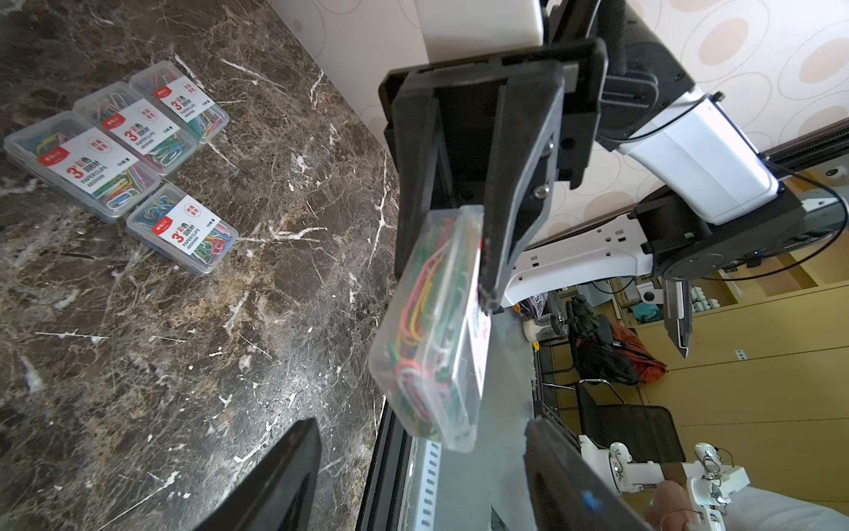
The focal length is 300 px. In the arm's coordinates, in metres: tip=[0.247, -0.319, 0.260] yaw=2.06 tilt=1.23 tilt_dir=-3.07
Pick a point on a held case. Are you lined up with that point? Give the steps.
Held case: pixel (426, 350)
Going straight down, the gripper lands at: (420, 433)
Offset right in the image: about -0.022 m, after correcting for the viewing angle (in raw pixels, the point is right of the landing spot)
Offset up in the image: about 0.015 m
Image right, in the arm's axes = (cos(yaw), sin(yaw)) = (cos(2.06), sin(2.06)) = (-0.470, 0.883)
Image up, in the arm's axes = (-sin(yaw), cos(yaw)) = (-0.883, -0.470)
Move = offset right * image right + offset up * image up = -0.022 * (-0.470, 0.883) + 0.015 * (-0.883, -0.470) = (-0.003, -0.026) m
New position = tip + move = (0.247, -0.319) + (-0.003, -0.026) = (0.244, -0.345) m
Length of the move = sqrt((-0.003)^2 + (-0.026)^2) = 0.026 m
Lined up (within 0.02 m)? 0.026 >= 0.02, so no
